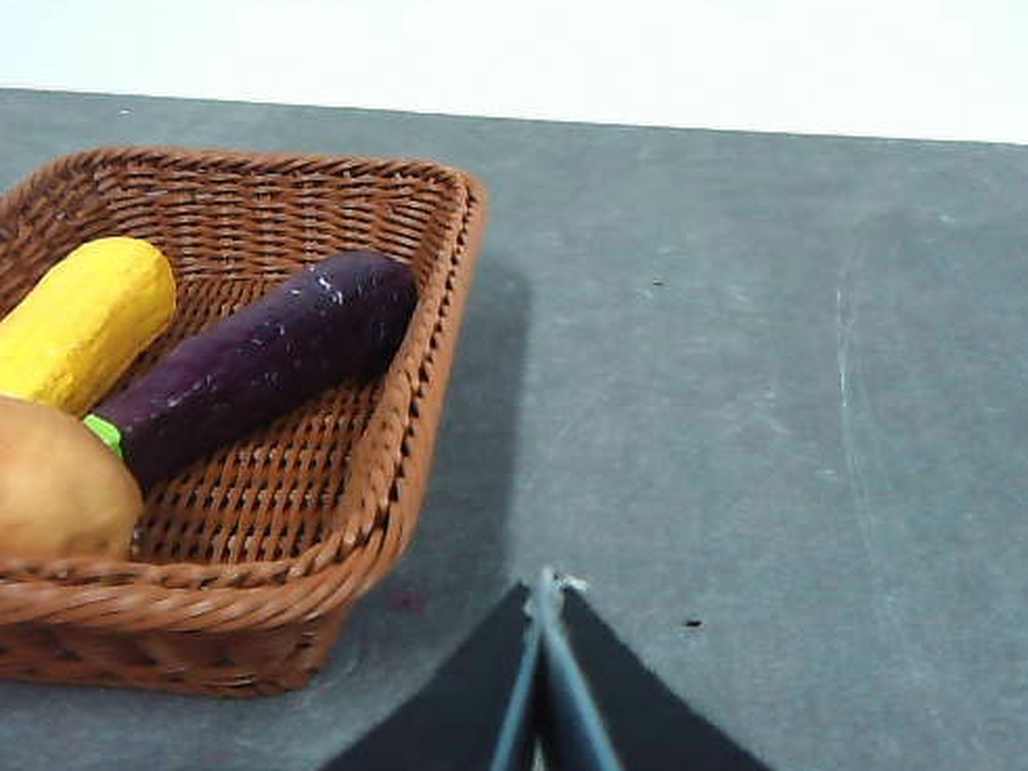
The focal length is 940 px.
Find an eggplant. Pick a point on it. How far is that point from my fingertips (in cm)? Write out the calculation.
Where the fingertips would meet: at (551, 602), depth ≈ 13.4 cm
Eggplant: at (329, 327), depth ≈ 34.8 cm
Ahead = object depth − fingertip depth = 34.8 − 13.4 = 21.4 cm
Right of the fingertips ≈ -8.2 cm
Down from the fingertips ≈ -6.0 cm
Total distance = √(ahead² + right² + down²) = √(21.4² + (-8.2)² + (-6.0)²) = 23.7 cm
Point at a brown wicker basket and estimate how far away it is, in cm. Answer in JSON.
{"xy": [264, 539], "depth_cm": 30.0}
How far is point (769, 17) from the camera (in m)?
0.677
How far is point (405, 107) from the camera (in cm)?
72.4
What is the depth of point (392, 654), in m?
0.277
